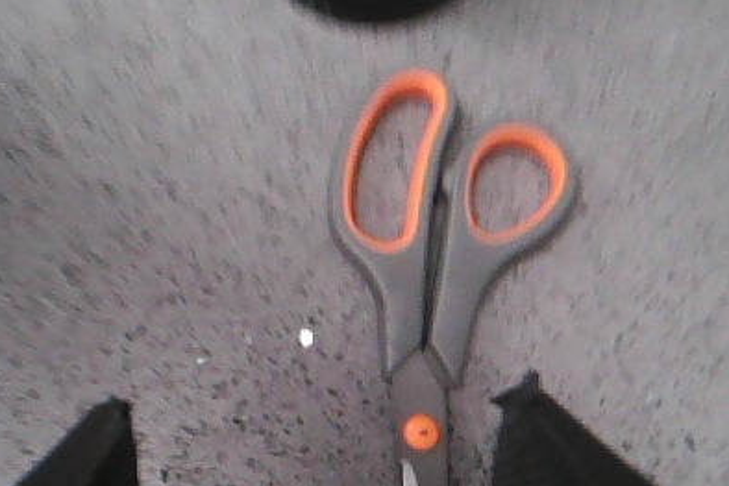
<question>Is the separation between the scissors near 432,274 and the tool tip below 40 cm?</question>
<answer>yes</answer>
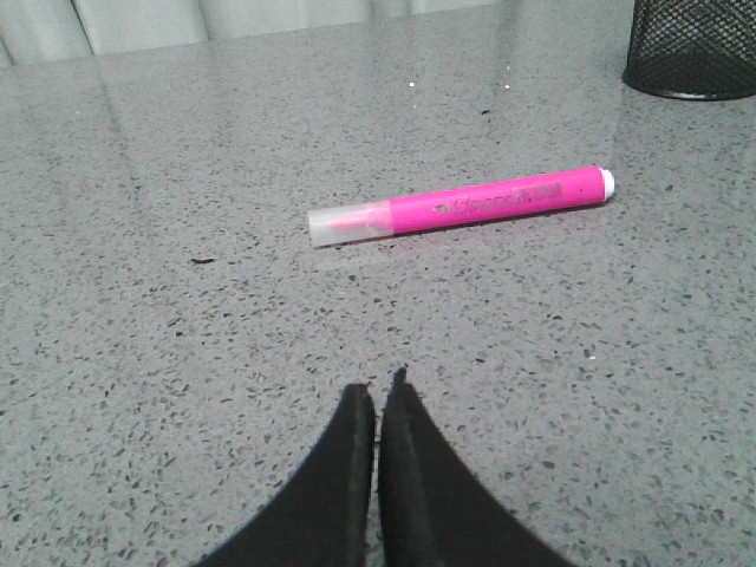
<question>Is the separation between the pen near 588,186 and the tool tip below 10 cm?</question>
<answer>no</answer>
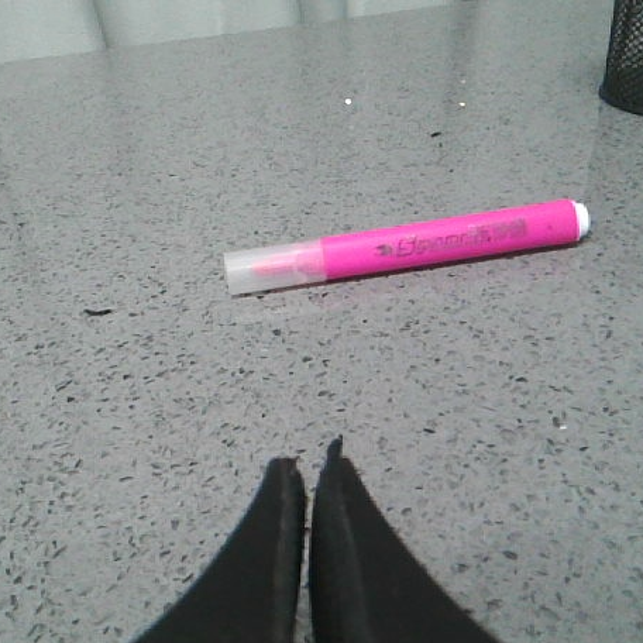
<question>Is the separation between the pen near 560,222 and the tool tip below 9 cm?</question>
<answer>no</answer>
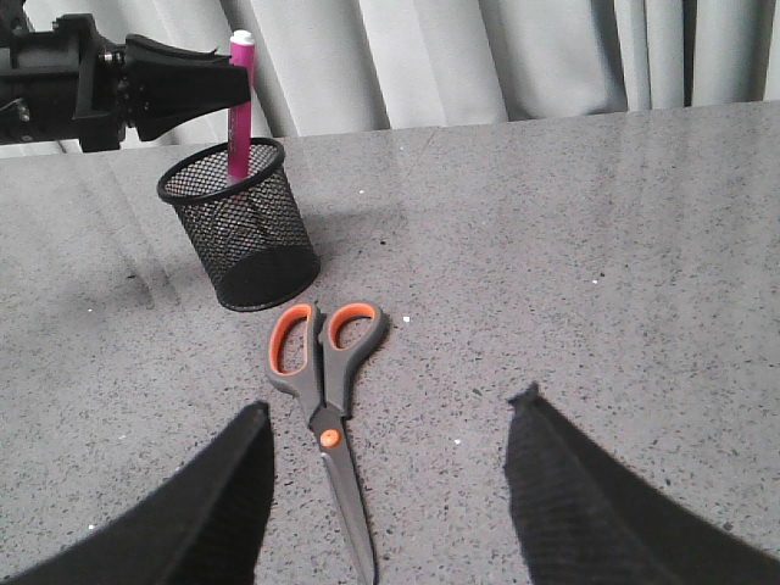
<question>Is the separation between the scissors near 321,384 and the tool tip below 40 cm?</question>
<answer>yes</answer>
